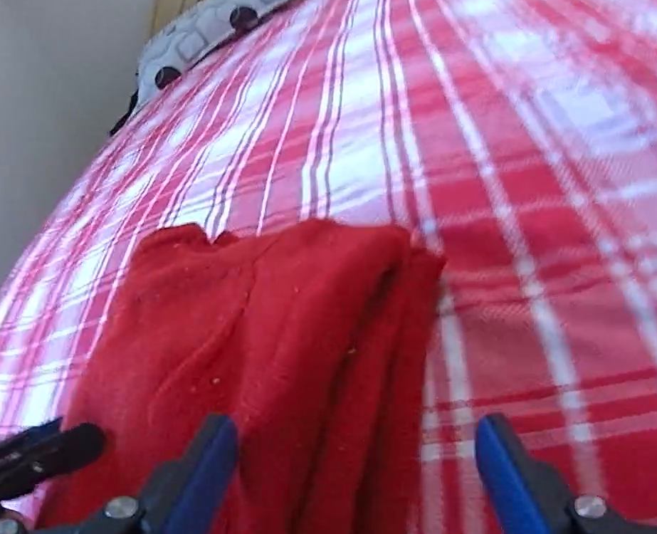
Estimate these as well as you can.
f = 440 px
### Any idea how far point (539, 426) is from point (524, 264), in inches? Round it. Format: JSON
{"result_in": 3}

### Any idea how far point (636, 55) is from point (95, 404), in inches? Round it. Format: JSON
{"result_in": 17}

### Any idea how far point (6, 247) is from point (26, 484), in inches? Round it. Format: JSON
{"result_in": 67}

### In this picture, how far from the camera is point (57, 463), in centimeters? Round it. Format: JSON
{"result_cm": 16}

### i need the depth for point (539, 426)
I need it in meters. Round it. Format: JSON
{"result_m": 0.13}

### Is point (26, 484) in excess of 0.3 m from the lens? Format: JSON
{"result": false}

